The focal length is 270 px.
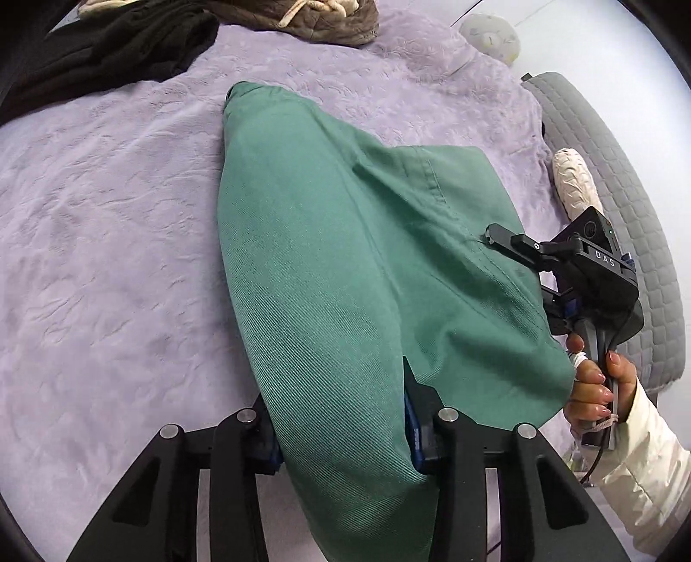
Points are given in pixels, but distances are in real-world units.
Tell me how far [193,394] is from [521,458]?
17.9cm

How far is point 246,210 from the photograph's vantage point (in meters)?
0.12

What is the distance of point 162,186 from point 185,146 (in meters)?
0.05

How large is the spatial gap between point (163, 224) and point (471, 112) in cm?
79.3

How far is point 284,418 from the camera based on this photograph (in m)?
0.08

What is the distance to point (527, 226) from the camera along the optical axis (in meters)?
0.53

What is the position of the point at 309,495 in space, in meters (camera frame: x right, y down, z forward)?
(-0.013, 0.069, 0.073)

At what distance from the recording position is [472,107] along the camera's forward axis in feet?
1.87

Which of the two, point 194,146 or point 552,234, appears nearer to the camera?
point 194,146

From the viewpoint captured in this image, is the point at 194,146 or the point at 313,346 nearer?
the point at 313,346

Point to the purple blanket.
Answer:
[108,216]

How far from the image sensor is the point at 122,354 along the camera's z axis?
0.13m

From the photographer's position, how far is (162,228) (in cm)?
16.3

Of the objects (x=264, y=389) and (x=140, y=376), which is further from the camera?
(x=140, y=376)

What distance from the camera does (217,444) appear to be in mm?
60

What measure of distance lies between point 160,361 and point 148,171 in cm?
15.8

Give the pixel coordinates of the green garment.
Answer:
(328, 268)

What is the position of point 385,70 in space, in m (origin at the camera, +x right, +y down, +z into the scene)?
(0.087, -0.521, 0.451)

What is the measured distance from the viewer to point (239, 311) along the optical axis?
9.9 cm
